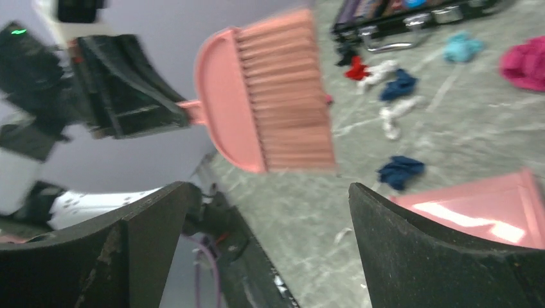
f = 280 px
Does the claw lie to the left of the pink dustpan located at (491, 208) here?
A: Yes
B: No
A

Going by the image alone, is the dark blue scrap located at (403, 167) on the right or the left of the pink dustpan?
A: right
B: left
B

